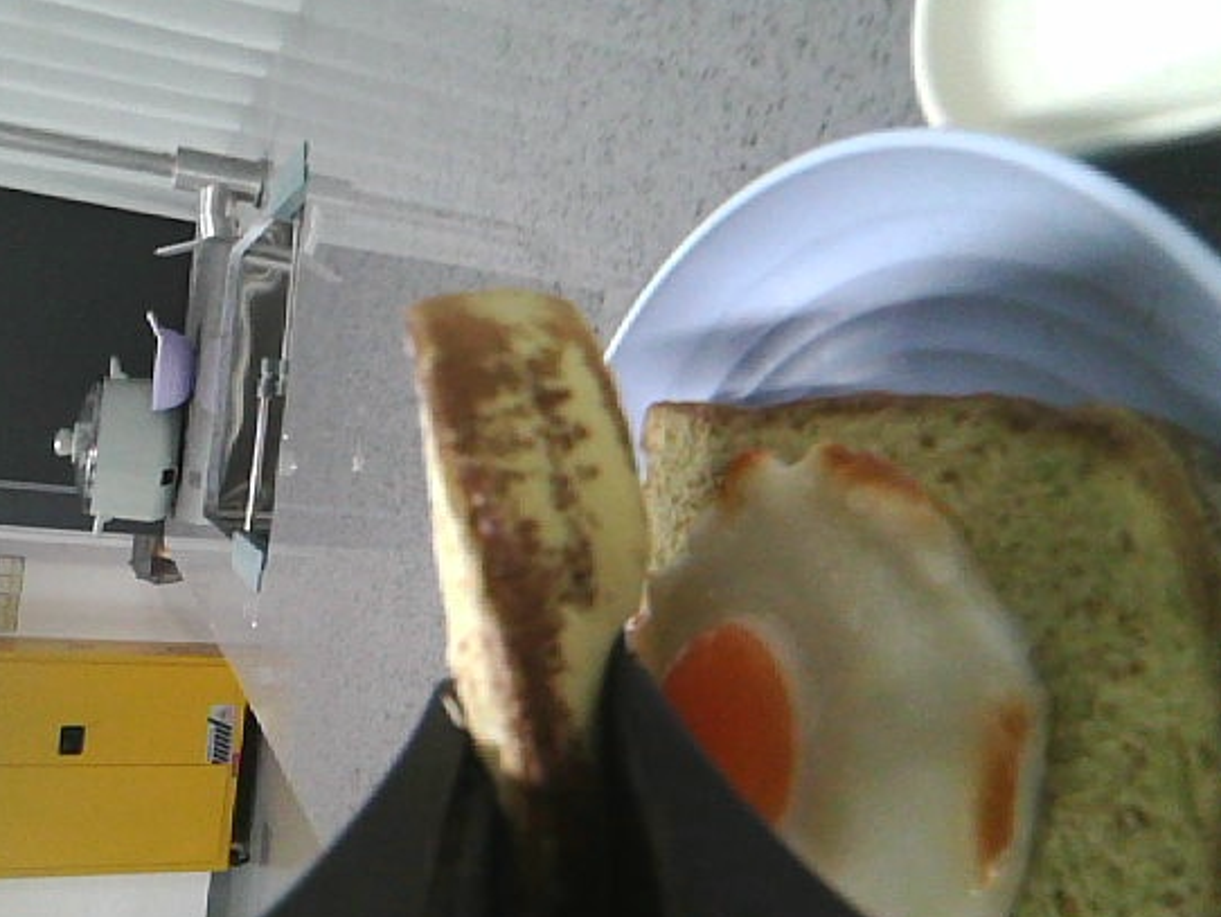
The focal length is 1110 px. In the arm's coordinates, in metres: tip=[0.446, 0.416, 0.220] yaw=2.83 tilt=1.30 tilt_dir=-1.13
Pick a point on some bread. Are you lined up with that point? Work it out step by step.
Bread: pixel (1095, 512)
Going straight down, the gripper lands at: (1004, 782)
Offset right in the picture ≈ 0.017 m
Offset up in the picture ≈ 0.030 m
Picture right, in the arm's axes = (cos(yaw), sin(yaw)) = (cos(2.83), sin(2.83)) = (-0.952, 0.307)
Picture up, in the arm's axes = (-sin(yaw), cos(yaw)) = (-0.307, -0.952)
Move = offset right * picture right + offset up * picture up = 0.017 * (-0.952, 0.307) + 0.030 * (-0.307, -0.952) = (-0.025, -0.023) m
Target = tip + move = (0.446, 0.416) + (-0.025, -0.023) = (0.421, 0.393) m
Distance to move = sqrt((-0.025)^2 + (-0.023)^2) = 0.034 m
Lined up (within 0.02 m)? 0.034 >= 0.02, so no
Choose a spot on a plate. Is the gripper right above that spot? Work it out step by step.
Plate: pixel (899, 260)
Going straight down, the gripper lands at: (1004, 782)
Offset right in the picture ≈ -0.024 m
Offset up in the picture ≈ 0.096 m
Picture right, in the arm's axes = (cos(yaw), sin(yaw)) = (cos(2.83), sin(2.83)) = (-0.952, 0.307)
Picture up, in the arm's axes = (-sin(yaw), cos(yaw)) = (-0.307, -0.952)
Move = offset right * picture right + offset up * picture up = -0.024 * (-0.952, 0.307) + 0.096 * (-0.307, -0.952) = (-0.007, -0.099) m
Target = tip + move = (0.446, 0.416) + (-0.007, -0.099) = (0.439, 0.317) m
Distance to move = sqrt((-0.007)^2 + (-0.099)^2) = 0.099 m
Lined up (within 0.02 m)? 0.099 >= 0.02, so no
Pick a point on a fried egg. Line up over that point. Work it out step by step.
Fried egg: pixel (830, 638)
Going straight down, the gripper lands at: (1004, 782)
Offset right in the picture ≈ -0.026 m
Offset up in the picture ≈ 0.024 m
Picture right, in the arm's axes = (cos(yaw), sin(yaw)) = (cos(2.83), sin(2.83)) = (-0.952, 0.307)
Picture up, in the arm's axes = (-sin(yaw), cos(yaw)) = (-0.307, -0.952)
Move = offset right * picture right + offset up * picture up = -0.026 * (-0.952, 0.307) + 0.024 * (-0.307, -0.952) = (0.017, -0.031) m
Target = tip + move = (0.446, 0.416) + (0.017, -0.031) = (0.463, 0.385) m
Distance to move = sqrt(0.017^2 + (-0.031)^2) = 0.035 m
Lined up before moving (within 0.02 m)? 0.035 >= 0.02, so no
